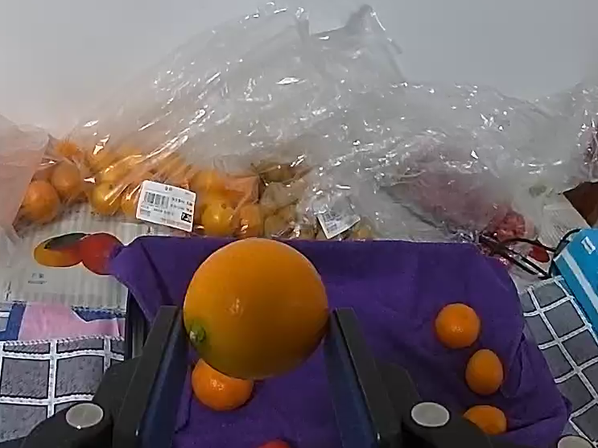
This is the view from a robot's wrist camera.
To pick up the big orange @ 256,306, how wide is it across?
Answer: About 3.3 centimeters.
